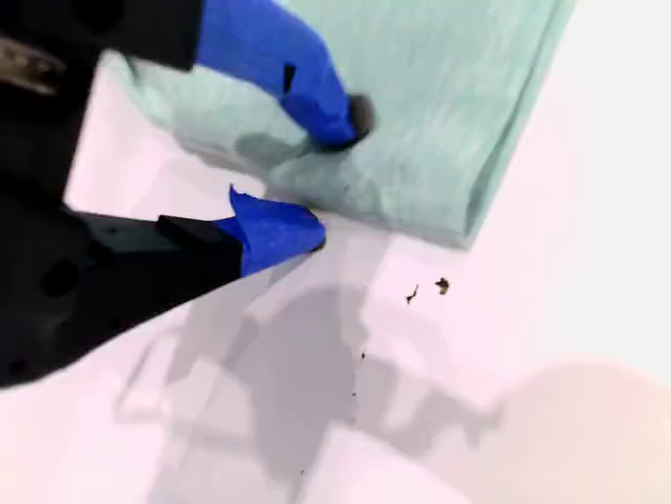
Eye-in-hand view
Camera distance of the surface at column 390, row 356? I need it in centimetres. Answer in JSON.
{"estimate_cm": 8}
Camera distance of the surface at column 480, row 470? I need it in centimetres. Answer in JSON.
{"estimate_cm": 7}
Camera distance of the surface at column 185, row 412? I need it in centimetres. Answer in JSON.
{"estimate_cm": 11}
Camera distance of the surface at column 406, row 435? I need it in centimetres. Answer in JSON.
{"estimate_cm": 7}
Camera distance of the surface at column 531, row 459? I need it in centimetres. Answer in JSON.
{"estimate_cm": 6}
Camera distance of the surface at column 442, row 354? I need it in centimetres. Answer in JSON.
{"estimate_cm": 7}
